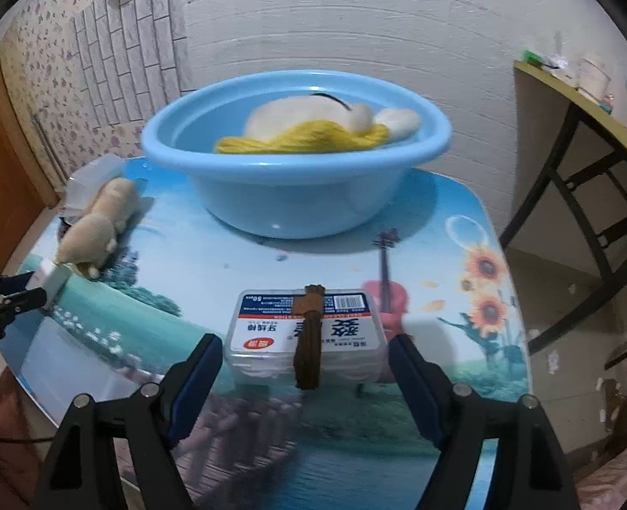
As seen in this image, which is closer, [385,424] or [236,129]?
[385,424]

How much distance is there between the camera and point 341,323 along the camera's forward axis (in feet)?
0.39

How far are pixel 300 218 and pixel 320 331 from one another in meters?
0.09

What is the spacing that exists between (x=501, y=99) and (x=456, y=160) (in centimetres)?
24.6

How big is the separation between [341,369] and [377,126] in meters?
0.12

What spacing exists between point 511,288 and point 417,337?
113mm

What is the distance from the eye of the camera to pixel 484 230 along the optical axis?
8.95 inches

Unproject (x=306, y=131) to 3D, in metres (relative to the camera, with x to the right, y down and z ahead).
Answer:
(-0.003, -0.056, 0.109)

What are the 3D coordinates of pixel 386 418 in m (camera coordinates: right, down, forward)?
(0.043, 0.092, 0.124)

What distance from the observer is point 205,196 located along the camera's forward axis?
18.1 cm

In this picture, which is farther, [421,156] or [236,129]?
[236,129]

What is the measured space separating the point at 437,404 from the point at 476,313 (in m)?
0.14

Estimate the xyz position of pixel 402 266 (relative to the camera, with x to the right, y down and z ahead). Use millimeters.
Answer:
(69, 8, 196)

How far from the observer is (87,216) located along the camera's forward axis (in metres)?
0.17

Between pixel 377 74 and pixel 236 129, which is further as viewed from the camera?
pixel 377 74

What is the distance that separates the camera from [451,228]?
22.7cm

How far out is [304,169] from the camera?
11.1cm

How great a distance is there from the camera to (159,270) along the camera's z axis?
0.619 feet

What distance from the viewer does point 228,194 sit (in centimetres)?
15.8

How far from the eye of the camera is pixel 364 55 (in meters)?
0.50

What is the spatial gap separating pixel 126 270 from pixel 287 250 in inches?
5.76

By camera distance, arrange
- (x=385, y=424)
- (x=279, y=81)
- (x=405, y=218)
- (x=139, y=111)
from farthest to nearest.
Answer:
(x=139, y=111) > (x=279, y=81) > (x=405, y=218) > (x=385, y=424)

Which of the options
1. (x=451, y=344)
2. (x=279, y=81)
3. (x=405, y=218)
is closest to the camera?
(x=451, y=344)
